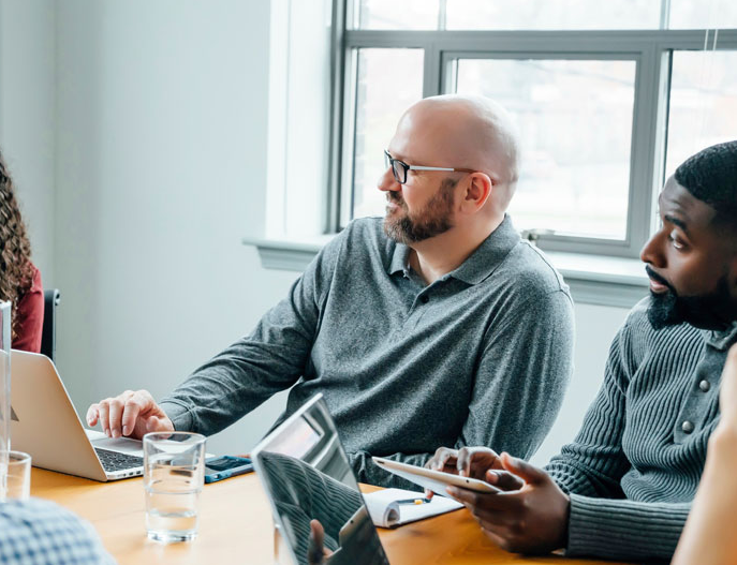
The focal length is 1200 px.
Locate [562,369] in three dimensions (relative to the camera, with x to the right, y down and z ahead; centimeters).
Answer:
(35, 16, 216)

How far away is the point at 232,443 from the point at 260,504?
205 cm

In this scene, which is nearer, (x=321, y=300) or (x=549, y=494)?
(x=549, y=494)

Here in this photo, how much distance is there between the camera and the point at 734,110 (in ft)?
10.2

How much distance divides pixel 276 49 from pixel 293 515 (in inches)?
103

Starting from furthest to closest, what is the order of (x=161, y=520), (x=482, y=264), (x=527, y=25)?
(x=527, y=25)
(x=482, y=264)
(x=161, y=520)

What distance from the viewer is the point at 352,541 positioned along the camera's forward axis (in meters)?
1.21

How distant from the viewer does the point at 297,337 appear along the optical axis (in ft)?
8.04

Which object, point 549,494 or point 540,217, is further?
point 540,217

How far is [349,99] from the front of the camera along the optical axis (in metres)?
3.78

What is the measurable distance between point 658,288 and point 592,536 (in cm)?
48

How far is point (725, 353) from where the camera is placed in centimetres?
177

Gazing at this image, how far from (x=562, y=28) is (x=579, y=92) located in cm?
19

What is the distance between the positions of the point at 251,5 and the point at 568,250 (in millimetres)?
1174

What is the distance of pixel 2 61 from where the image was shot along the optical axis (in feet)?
12.4

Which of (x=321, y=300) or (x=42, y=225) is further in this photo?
(x=42, y=225)

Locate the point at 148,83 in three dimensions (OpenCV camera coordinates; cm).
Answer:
(-70, -64, 381)

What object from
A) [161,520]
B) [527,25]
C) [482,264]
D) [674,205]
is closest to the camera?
[161,520]

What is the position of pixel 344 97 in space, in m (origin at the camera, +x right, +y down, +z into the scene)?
(-0.07, -0.58, 3.78)

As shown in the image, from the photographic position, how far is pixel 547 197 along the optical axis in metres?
3.47

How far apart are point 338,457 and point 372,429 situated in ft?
3.25

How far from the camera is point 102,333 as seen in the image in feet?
13.1

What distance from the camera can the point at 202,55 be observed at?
3.68 metres
